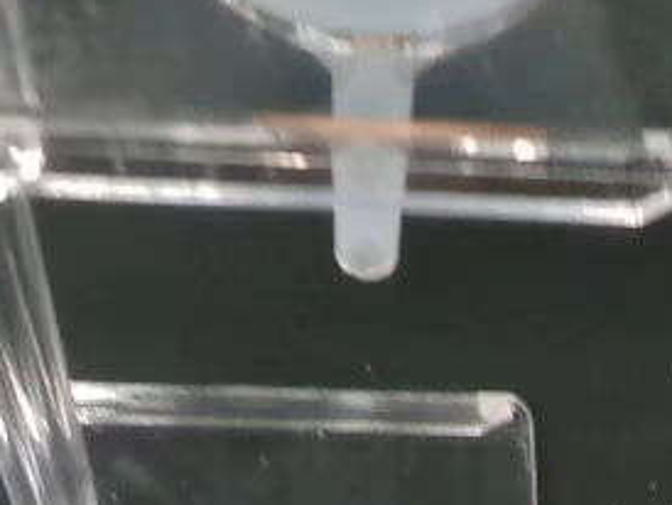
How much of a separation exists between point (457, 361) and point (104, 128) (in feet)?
0.69

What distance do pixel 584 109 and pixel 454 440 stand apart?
0.19 m

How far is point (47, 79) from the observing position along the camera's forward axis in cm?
16.5

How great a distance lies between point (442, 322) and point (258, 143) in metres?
0.21

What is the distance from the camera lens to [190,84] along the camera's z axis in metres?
0.16

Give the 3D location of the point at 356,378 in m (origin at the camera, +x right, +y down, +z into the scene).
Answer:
(0.005, 0.030, 0.357)

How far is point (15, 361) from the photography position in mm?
247

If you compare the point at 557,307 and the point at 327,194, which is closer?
the point at 327,194

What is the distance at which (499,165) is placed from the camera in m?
0.16

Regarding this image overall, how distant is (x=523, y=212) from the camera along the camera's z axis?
16.4cm

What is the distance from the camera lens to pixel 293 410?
0.35 m

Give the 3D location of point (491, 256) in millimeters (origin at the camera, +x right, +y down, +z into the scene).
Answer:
(40, 1, 382)

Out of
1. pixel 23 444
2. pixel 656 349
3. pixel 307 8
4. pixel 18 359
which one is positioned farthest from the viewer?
pixel 656 349

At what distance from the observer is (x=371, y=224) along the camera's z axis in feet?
0.76

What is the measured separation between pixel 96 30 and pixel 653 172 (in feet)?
0.21

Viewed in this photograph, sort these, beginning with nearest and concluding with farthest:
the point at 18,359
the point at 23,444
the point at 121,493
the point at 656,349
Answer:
1. the point at 18,359
2. the point at 23,444
3. the point at 121,493
4. the point at 656,349

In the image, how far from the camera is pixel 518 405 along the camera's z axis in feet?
1.15

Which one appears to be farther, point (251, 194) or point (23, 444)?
point (23, 444)

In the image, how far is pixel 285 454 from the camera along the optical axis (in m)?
0.34

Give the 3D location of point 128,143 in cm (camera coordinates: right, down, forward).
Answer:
(-2.2, -1.2, 16.1)

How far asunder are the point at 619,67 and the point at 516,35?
0.01 m

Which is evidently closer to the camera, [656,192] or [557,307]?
[656,192]
